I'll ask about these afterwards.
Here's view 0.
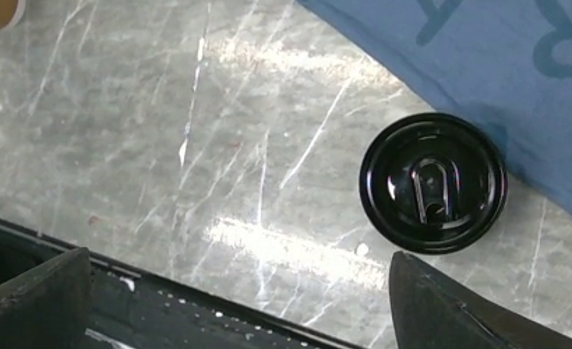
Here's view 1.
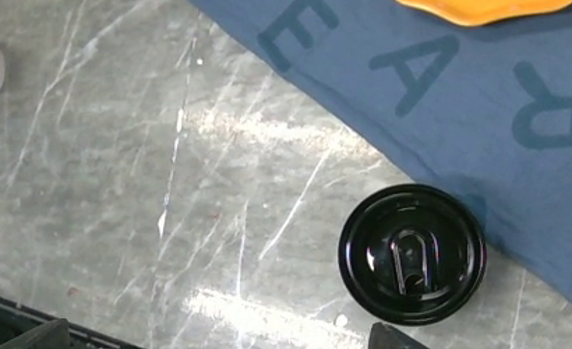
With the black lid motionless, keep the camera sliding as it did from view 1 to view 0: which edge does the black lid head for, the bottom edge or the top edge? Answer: the top edge
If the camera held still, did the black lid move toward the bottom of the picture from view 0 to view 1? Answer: yes
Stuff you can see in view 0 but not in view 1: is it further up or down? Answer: down
